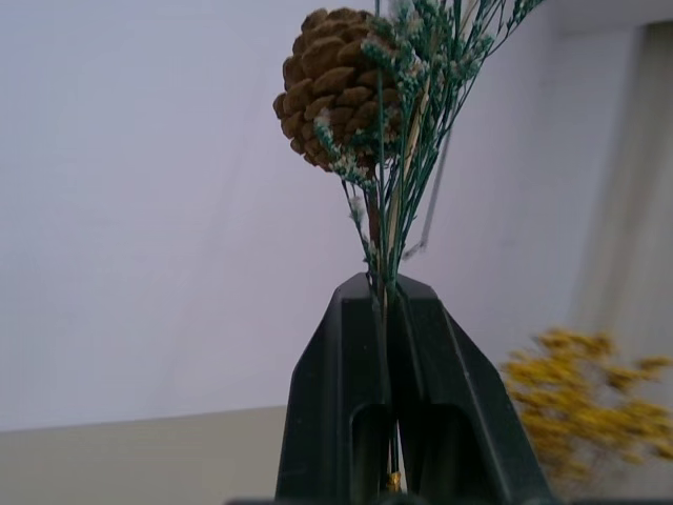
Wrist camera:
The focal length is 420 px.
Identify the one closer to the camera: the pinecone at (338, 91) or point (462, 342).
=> Point (462, 342).
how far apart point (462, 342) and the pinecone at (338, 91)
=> 63 mm.
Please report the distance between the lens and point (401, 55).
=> 91 mm.
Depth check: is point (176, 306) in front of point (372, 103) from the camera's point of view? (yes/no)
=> No.
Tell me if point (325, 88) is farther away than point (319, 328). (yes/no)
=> Yes.
